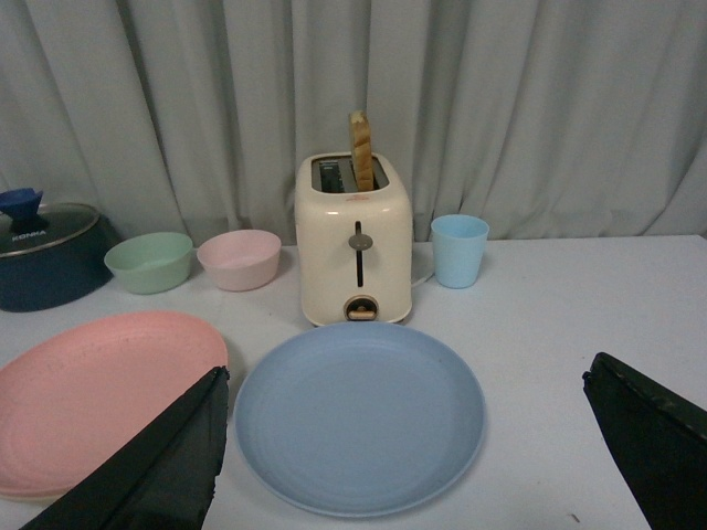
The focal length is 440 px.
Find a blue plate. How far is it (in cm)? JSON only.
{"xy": [359, 414], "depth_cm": 41.3}
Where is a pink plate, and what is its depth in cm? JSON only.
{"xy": [86, 389], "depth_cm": 45.2}
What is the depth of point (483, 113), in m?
0.598
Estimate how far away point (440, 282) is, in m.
0.614
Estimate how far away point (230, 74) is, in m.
0.585
